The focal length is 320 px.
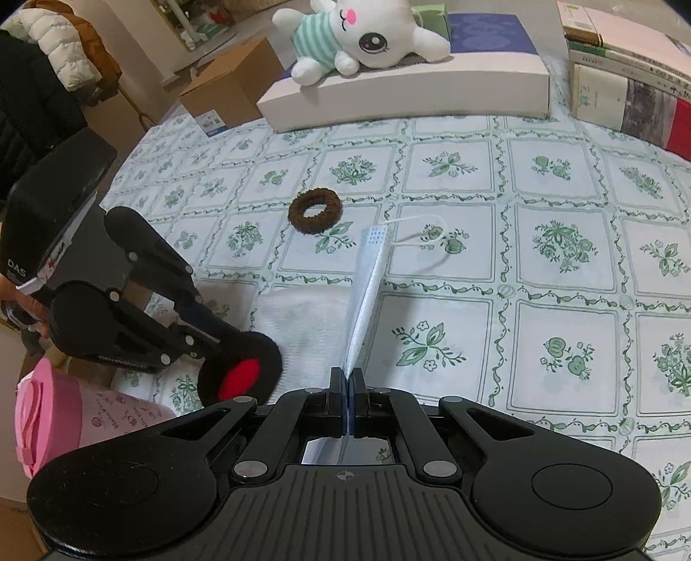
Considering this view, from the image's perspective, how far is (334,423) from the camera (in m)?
0.091

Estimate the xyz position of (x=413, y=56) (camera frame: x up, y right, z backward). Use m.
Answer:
(0.273, 0.077, -0.282)

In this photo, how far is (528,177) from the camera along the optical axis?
0.235 m

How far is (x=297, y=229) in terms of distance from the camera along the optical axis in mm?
300

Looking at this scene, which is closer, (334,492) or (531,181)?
(334,492)

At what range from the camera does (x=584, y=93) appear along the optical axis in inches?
8.49

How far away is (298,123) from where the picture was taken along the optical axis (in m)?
0.374

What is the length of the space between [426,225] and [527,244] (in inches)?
3.27

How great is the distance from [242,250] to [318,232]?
0.086m

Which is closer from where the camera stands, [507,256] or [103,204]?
[507,256]

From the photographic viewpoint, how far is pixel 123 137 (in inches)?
47.19

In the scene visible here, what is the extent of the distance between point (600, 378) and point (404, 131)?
0.977 feet

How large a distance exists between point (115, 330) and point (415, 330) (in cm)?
19.5

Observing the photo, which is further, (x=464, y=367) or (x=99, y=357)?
(x=464, y=367)

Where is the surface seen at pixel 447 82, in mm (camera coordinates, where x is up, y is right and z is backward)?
(224, 106, -269)

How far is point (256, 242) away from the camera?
31.3 cm

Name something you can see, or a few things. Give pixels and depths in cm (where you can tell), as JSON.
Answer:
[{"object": "white box", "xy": [410, 93], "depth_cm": 29.5}, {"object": "brown hair tie", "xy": [315, 214]}, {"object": "plush toy", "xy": [366, 39], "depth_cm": 25.7}, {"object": "blue mask", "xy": [366, 285], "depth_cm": 14.8}, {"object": "tablecloth", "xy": [562, 268], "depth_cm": 19.5}]

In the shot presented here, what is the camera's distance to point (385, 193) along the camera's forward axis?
0.927 feet
